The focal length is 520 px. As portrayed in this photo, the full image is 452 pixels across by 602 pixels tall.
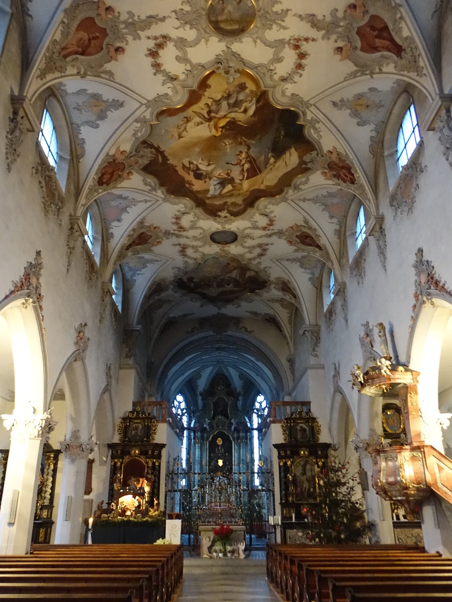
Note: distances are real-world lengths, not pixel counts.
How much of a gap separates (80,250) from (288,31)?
24.5ft

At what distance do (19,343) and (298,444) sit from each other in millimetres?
12365

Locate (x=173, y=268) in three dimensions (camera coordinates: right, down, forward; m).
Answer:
(-2.10, -1.30, 20.67)

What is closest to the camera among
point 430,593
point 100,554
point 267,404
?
point 430,593

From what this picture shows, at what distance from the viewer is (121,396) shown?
20.4 metres

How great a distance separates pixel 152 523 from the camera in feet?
55.3

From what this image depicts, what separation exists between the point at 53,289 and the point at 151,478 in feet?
34.5

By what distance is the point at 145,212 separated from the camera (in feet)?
54.4

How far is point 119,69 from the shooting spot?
37.4 ft

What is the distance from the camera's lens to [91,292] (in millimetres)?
15364

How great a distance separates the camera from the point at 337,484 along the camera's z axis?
50.5ft

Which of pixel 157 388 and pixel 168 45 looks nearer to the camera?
pixel 168 45

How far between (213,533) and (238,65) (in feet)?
47.4

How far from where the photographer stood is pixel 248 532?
2539 centimetres

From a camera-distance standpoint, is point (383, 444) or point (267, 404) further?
point (267, 404)

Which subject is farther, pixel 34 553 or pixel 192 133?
pixel 192 133

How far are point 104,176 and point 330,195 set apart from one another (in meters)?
6.74

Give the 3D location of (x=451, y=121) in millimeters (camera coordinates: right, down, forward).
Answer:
(3960, -3158, 9120)

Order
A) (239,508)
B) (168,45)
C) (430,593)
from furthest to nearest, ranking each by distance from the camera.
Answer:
(239,508)
(168,45)
(430,593)

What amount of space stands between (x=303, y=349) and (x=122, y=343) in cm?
768

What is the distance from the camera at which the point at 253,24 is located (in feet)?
34.9

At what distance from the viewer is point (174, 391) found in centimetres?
3594

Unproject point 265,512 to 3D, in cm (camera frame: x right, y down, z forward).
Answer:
(216, 1149, 2837)
